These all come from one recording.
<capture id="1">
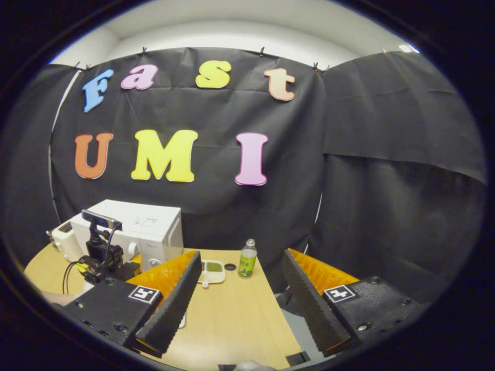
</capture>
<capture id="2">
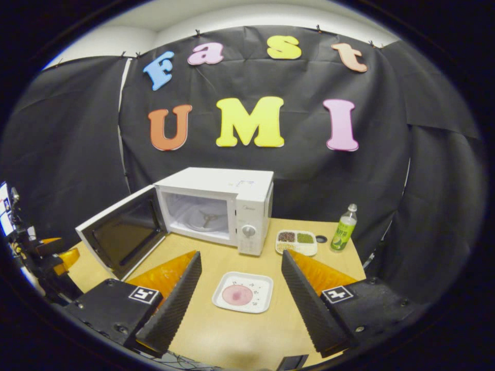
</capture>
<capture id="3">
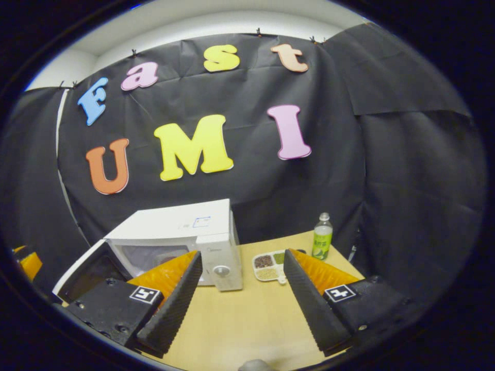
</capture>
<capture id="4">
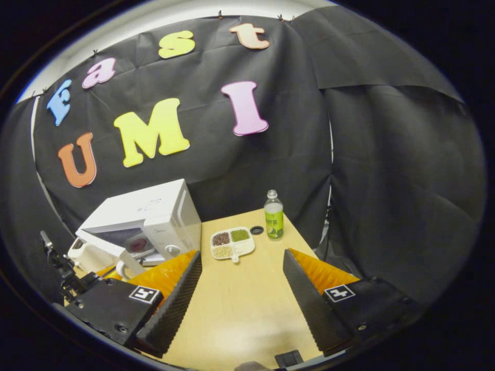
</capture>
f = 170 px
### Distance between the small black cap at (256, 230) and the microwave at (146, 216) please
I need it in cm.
41.8 cm.

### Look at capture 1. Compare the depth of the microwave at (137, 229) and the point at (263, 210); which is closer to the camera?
The microwave at (137, 229).

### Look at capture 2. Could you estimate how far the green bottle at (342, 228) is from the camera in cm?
47.9 cm.

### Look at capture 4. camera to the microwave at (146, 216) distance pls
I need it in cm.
39.0 cm.

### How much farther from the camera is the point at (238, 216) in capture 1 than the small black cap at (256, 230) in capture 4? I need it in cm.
28.3 cm.

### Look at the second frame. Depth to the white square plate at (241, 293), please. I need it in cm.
35.8 cm.

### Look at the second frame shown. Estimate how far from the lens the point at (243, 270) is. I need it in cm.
45.6 cm.

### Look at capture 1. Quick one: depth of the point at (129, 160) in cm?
71.9 cm.

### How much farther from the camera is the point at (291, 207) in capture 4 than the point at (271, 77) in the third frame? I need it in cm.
29.2 cm.

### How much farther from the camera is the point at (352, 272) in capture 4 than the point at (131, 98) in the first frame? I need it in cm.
20.1 cm.

